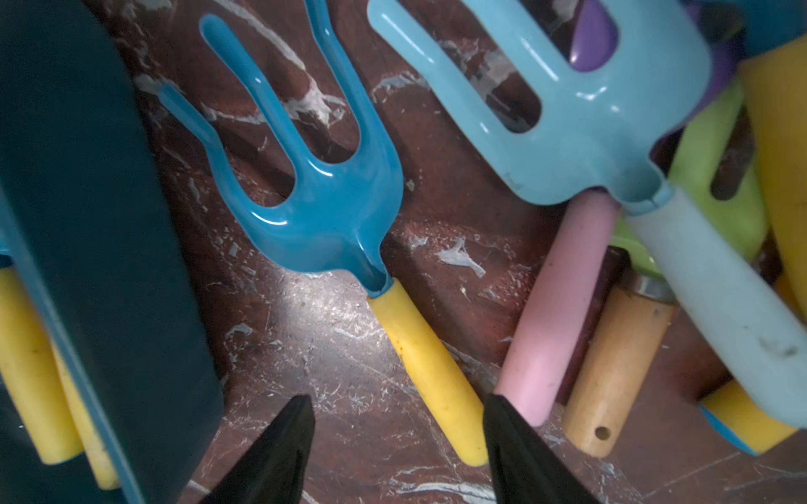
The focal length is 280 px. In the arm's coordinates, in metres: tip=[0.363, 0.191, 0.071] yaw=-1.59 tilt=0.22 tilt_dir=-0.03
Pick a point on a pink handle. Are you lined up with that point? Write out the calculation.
Pink handle: pixel (553, 316)
Where the gripper would land: (397, 345)
Offset right in the picture ≈ 0.067 m
Offset up in the picture ≈ 0.016 m
Picture right, in the arm's axes = (cos(yaw), sin(yaw)) = (cos(-1.59), sin(-1.59)) = (-0.019, -1.000)
Picture up, in the arm's axes = (-sin(yaw), cos(yaw)) = (1.000, -0.019)
Move = offset right * picture right + offset up * picture up = 0.067 * (-0.019, -1.000) + 0.016 * (1.000, -0.019) = (0.015, -0.067) m
New position = tip + move = (0.363, 0.191) + (0.015, -0.067) = (0.378, 0.124) m
Distance to move = sqrt(0.015^2 + (-0.067)^2) = 0.069 m
Lined up (within 0.02 m)? 0.069 >= 0.02, so no
